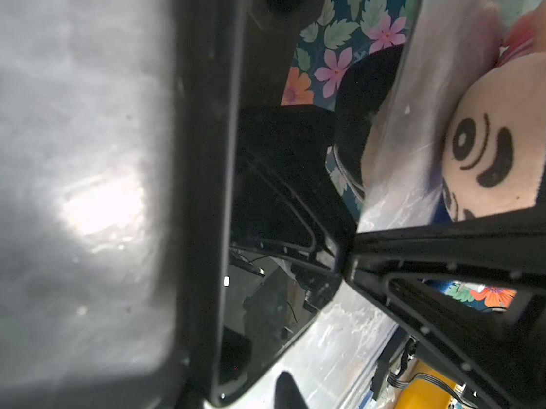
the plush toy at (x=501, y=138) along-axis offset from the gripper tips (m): 0.103
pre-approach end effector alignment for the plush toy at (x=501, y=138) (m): right by 0.137 / up by 0.042
